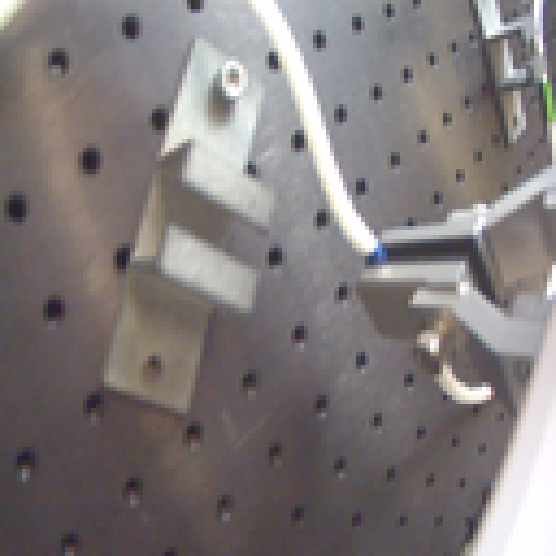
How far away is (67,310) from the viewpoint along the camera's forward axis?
0.404 ft

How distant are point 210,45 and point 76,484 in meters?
0.114

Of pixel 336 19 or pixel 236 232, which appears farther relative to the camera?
pixel 336 19

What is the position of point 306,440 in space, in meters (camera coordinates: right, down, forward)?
(0.009, 0.047, 0.175)

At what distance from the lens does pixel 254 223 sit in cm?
12.7

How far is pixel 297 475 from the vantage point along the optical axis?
0.173m

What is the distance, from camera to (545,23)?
0.327 meters

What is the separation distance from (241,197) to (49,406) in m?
0.072

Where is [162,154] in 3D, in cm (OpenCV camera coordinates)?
(-3.7, -3.0, 13.6)

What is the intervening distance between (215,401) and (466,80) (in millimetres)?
197

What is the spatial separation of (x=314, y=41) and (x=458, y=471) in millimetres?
191

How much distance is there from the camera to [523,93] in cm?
29.1

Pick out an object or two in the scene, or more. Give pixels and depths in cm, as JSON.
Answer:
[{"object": "bracket", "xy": [184, 241], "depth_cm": 11.5}]

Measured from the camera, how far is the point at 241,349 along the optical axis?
15.7cm

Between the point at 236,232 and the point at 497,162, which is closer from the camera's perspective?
the point at 236,232

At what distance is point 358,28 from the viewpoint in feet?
0.634

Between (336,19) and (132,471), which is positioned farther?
(336,19)

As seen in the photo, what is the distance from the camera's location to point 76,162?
12.3 cm
